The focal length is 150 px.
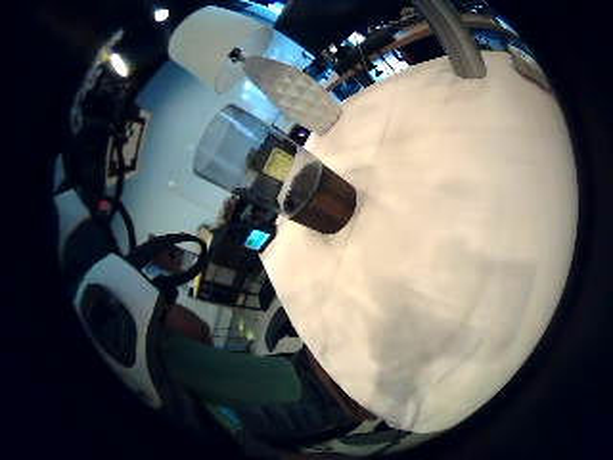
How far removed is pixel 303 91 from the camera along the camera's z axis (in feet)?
1.579

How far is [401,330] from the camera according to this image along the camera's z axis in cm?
12.4

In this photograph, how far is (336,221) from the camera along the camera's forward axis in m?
0.279

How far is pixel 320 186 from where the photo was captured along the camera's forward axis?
24.8 cm

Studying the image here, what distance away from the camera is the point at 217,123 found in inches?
6.49

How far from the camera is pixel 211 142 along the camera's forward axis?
164 millimetres

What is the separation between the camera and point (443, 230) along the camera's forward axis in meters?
0.143

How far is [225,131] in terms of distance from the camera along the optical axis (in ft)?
0.541
